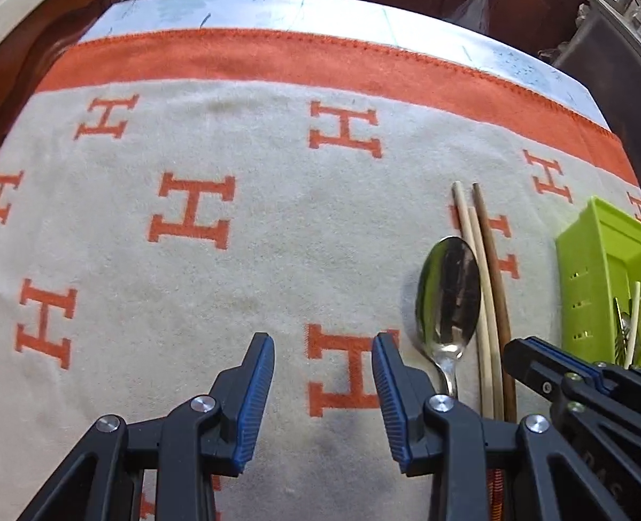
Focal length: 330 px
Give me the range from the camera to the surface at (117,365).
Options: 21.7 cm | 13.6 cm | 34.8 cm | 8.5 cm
13.6 cm

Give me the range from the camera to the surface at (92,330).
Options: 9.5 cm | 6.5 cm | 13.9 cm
13.9 cm

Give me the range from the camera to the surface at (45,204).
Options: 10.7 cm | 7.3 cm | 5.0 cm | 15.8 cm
15.8 cm

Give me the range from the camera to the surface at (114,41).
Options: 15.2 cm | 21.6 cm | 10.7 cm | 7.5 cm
21.6 cm

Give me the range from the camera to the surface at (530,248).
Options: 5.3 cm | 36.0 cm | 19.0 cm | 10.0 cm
19.0 cm

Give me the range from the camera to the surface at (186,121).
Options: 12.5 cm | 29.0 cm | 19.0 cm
19.0 cm

